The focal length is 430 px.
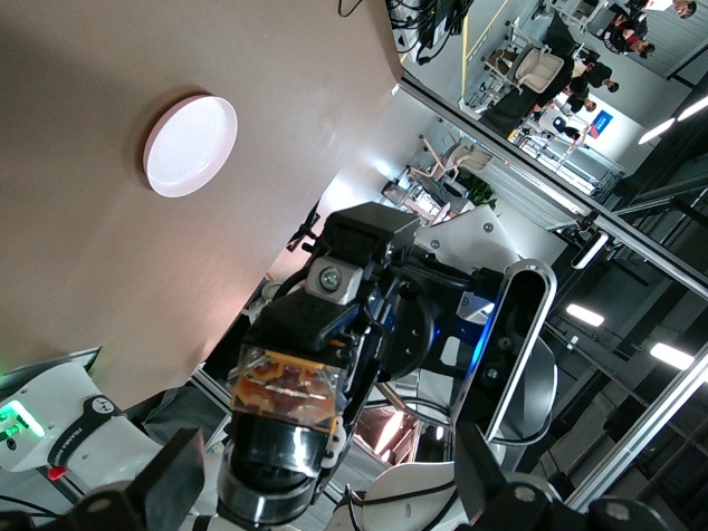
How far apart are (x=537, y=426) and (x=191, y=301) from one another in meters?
0.975

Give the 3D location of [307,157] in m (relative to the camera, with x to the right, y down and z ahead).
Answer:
(-0.122, -0.284, 1.146)

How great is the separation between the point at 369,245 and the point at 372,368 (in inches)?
2.53

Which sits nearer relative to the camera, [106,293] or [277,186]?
[106,293]

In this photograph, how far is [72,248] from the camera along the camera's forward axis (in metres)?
0.643

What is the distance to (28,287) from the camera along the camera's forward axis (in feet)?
2.038

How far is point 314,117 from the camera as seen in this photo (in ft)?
3.387

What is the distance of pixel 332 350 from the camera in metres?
0.173

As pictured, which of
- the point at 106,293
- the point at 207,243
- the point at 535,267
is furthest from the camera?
the point at 207,243

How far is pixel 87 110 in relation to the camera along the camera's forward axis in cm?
52.4

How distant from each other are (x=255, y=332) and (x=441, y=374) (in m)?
0.124

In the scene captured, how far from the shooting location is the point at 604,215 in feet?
3.855

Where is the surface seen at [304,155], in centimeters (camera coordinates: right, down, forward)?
(-12.8, -28.4, 112.2)

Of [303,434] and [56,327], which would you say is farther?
[56,327]

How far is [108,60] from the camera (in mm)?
506

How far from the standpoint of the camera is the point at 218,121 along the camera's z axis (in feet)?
2.382

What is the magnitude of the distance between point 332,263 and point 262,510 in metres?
0.104

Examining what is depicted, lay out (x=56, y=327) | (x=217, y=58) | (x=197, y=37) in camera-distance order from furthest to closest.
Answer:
(x=56, y=327) > (x=217, y=58) > (x=197, y=37)

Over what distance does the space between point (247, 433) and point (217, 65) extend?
0.634m

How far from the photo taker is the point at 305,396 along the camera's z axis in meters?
0.165

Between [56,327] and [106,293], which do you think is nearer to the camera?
[56,327]

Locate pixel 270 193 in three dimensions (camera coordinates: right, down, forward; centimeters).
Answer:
(-20.9, -18.1, 109.6)

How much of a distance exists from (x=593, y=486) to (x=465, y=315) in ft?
3.629
